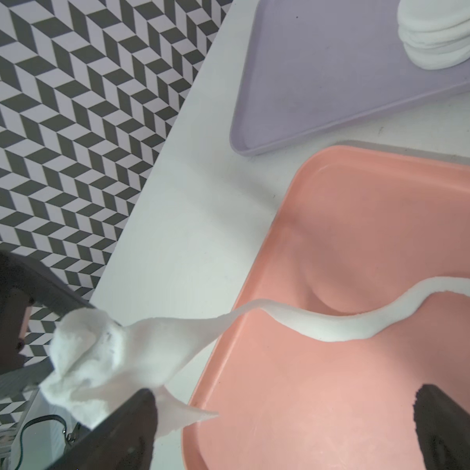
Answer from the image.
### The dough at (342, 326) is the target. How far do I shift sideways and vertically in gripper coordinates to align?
0.049 m to the right, then 0.029 m down

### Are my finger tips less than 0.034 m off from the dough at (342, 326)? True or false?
False

